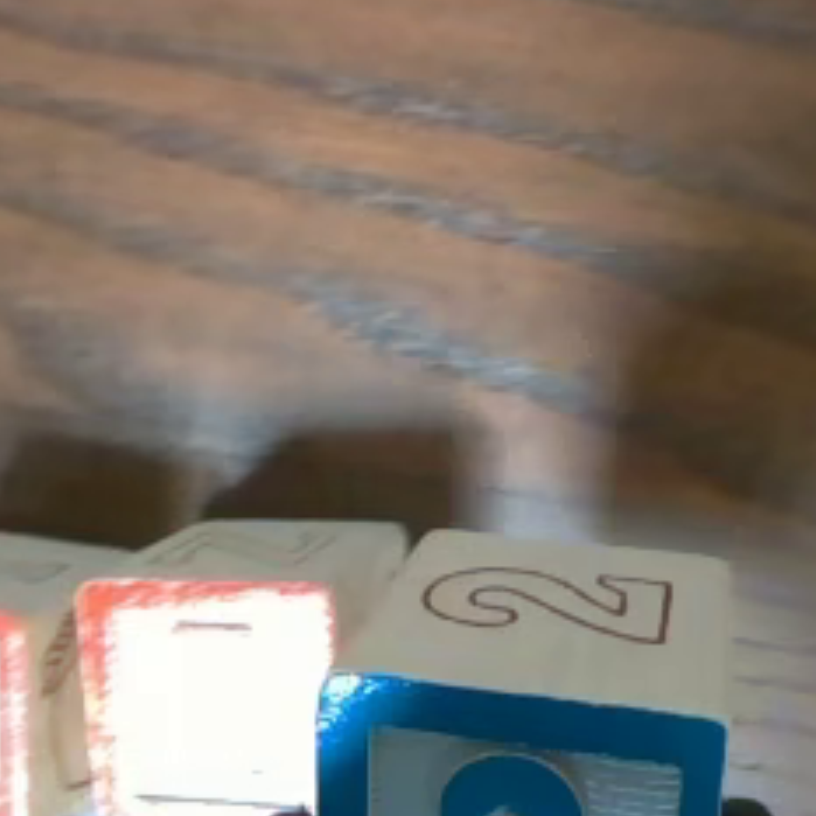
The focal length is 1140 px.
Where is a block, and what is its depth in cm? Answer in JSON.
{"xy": [523, 709], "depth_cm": 7.8}
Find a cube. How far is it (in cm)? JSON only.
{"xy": [211, 628], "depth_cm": 12.3}
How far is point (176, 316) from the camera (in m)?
0.150
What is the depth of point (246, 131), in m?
0.144
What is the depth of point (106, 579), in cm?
12.6
